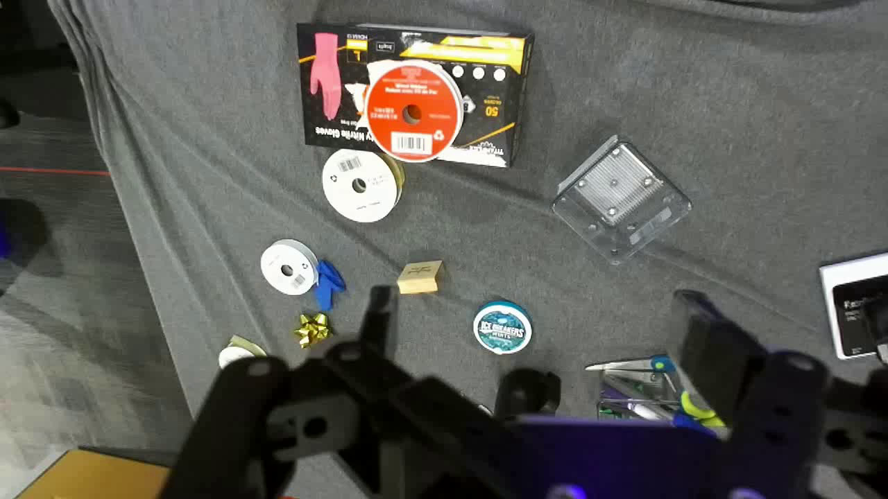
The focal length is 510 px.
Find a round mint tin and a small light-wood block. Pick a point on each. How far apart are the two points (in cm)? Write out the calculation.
Round mint tin: at (501, 326), depth ≈ 69.0 cm
Small light-wood block: at (417, 281), depth ≈ 64.9 cm
Difference across the image ≈ 12.8 cm
Depth difference = 69.0 − 64.9 = 4.1 cm
Straight-line distance = √(difference across the image² + depth difference²) = √(12.8² + 4.1²) = 13.4 cm
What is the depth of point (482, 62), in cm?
51.1
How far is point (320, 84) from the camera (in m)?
0.563
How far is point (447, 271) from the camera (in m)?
0.694
